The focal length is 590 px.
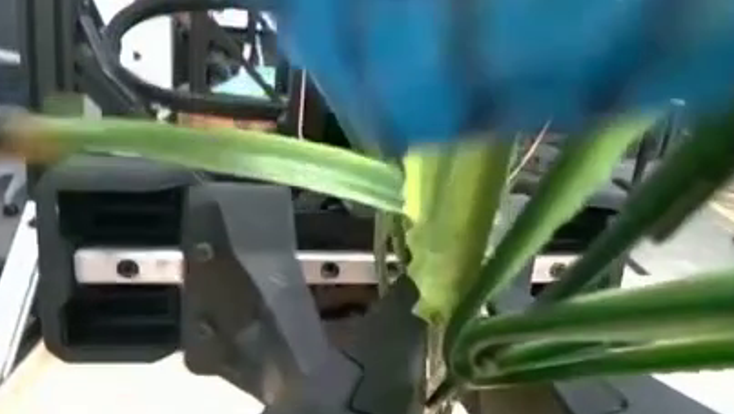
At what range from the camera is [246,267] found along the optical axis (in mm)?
151

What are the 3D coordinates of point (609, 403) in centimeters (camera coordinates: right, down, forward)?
(2.5, 2.1, 6.0)

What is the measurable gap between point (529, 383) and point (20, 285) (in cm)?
49.9

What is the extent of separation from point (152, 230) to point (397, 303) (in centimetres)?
11.7

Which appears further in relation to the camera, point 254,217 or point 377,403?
point 254,217

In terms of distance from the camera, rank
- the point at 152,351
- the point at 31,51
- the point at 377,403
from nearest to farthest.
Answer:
1. the point at 377,403
2. the point at 152,351
3. the point at 31,51

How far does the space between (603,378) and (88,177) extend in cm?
14.7

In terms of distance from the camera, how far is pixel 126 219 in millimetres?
181

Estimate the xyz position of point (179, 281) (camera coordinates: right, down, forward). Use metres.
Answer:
(-0.055, 0.022, 0.179)

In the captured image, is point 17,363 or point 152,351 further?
point 17,363

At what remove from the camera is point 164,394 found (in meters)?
0.454

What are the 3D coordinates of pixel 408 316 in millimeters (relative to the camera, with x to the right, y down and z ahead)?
(6, 16, 85)

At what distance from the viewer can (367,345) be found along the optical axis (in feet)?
0.248

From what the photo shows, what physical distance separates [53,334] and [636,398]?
0.166 m

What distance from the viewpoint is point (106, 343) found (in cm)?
18.4

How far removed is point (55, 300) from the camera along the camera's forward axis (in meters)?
0.173

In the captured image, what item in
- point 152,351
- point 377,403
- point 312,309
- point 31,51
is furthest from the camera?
point 31,51

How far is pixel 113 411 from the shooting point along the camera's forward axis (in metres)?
0.432

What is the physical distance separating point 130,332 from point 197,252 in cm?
4.6

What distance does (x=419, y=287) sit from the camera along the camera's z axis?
0.300 feet

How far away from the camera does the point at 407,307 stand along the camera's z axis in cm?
8.8
